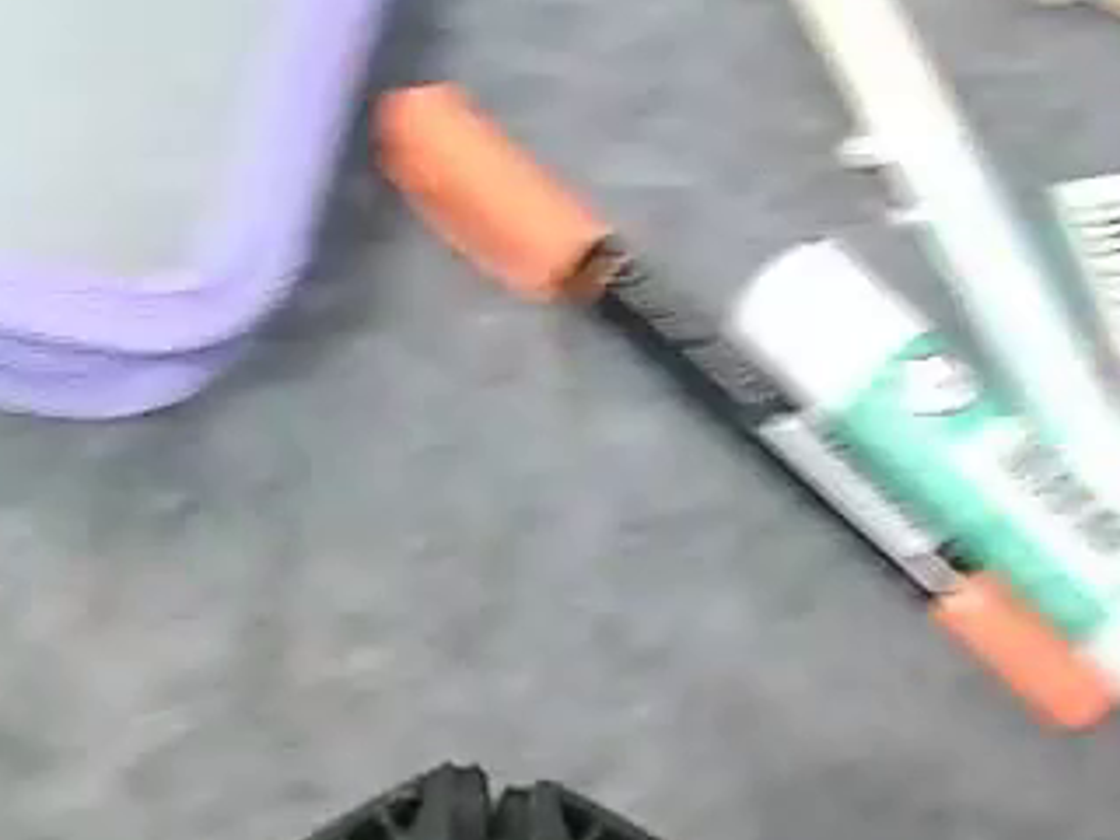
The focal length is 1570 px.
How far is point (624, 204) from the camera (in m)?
0.258
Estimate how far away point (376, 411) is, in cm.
23.8
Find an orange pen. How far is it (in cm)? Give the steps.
Pixel: (495, 194)
Opposite edges: (381, 101), (1076, 726)
Size in pixels = √((1076 − 381)² + (726 − 101)²) = 935 px
True size ≈ 14.1 cm
Depth = focal length × true size ÷ size in pixels = 1570 × 14.1 ÷ 935 = 23.7 cm
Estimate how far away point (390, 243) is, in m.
0.252
